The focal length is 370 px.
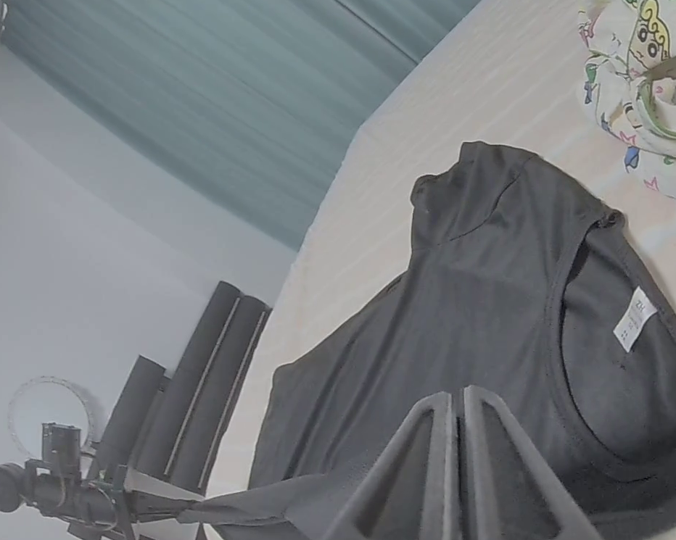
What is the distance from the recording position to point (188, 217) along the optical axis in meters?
2.57

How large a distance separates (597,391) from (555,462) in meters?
0.05

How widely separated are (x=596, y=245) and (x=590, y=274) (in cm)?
2.0

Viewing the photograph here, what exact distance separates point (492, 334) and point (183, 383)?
7.105ft

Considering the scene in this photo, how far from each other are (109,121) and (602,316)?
2939 millimetres

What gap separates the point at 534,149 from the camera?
338 mm

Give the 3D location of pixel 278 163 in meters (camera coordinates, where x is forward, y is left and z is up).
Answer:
(2.291, 0.382, 0.635)

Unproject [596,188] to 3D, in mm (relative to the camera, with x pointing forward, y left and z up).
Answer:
(238, -197, 59)

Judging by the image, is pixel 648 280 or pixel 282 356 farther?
pixel 282 356

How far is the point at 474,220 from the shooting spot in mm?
363

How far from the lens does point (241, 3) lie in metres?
1.53

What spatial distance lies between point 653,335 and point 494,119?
0.40 metres

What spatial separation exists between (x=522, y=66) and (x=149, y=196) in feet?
8.35

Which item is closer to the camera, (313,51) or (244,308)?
(313,51)

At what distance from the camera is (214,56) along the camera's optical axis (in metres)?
1.80

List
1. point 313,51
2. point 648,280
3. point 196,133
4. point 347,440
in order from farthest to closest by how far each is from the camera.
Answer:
point 196,133 > point 313,51 > point 347,440 > point 648,280

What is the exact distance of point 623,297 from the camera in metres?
0.18

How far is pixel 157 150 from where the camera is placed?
2440 millimetres

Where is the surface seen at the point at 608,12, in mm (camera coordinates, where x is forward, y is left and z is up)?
(233, -240, 237)

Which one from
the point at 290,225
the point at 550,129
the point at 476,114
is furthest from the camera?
the point at 290,225

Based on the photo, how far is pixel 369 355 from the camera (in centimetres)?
43.0

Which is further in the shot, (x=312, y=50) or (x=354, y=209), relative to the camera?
(x=312, y=50)

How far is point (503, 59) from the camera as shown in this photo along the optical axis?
1.766 feet
